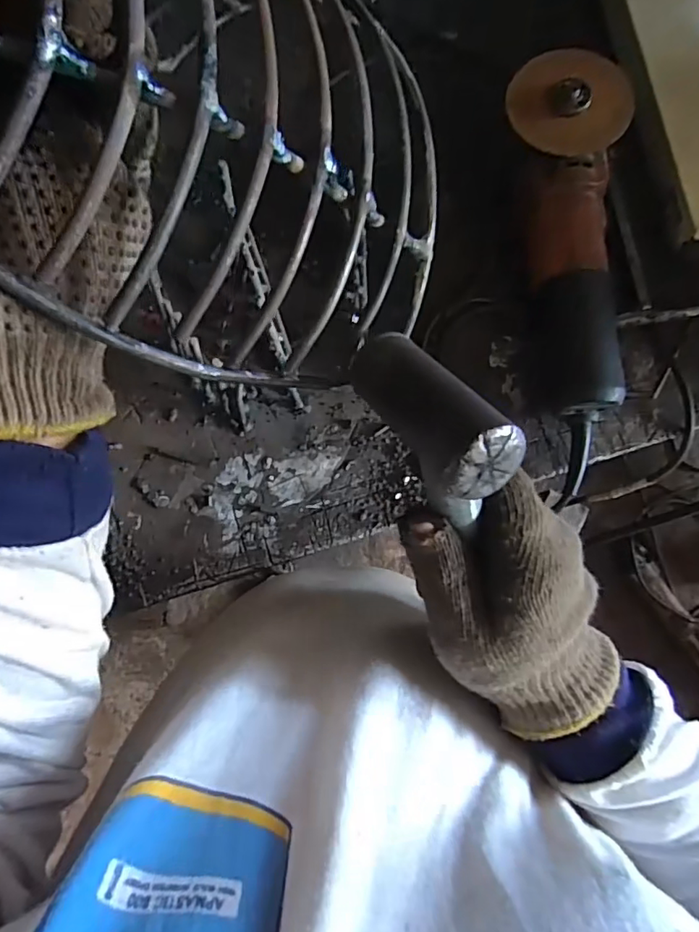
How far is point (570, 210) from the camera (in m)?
0.395
